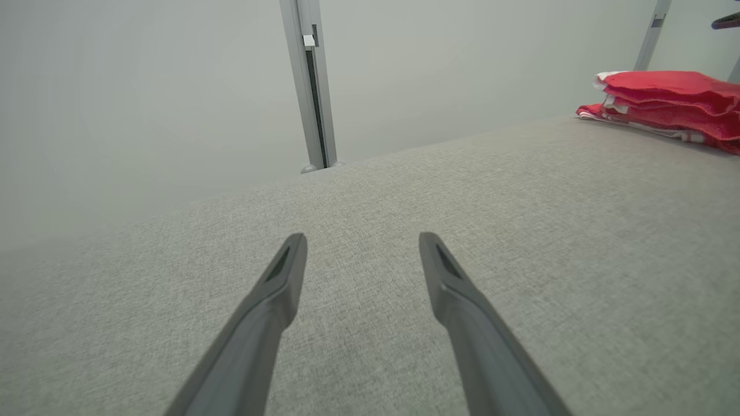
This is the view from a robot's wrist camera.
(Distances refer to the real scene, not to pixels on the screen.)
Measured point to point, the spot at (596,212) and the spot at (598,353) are 0.120m apart.
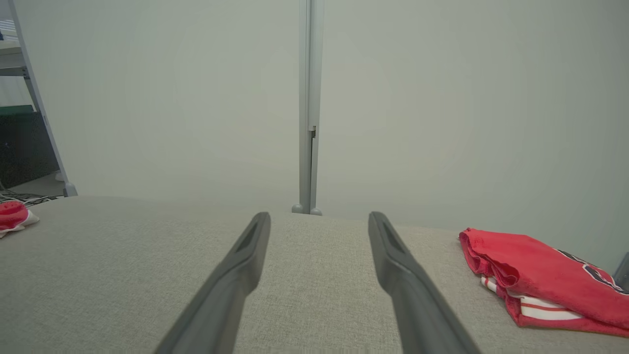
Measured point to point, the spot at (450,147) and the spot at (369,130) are 0.226m apart.
